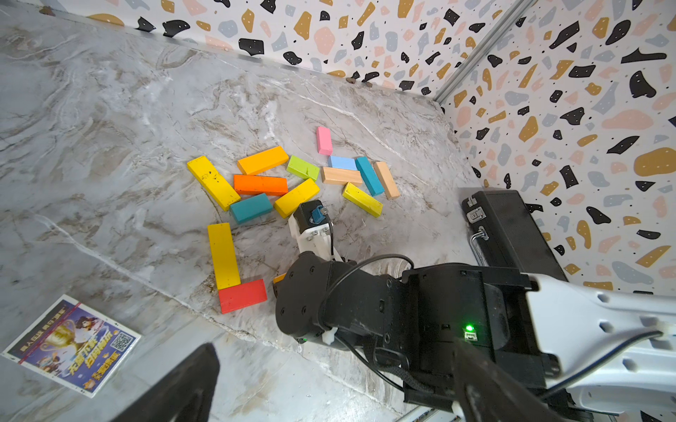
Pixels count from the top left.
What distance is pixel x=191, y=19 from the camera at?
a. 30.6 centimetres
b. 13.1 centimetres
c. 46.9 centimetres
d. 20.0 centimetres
c
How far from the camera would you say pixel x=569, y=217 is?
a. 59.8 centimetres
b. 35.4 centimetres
a
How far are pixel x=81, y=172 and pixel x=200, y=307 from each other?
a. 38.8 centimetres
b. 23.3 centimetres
b
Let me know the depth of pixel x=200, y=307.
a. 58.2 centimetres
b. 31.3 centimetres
b
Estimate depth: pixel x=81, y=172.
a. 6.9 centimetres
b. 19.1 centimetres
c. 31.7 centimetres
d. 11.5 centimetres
c
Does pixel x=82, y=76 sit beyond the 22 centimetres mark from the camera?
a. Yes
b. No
a
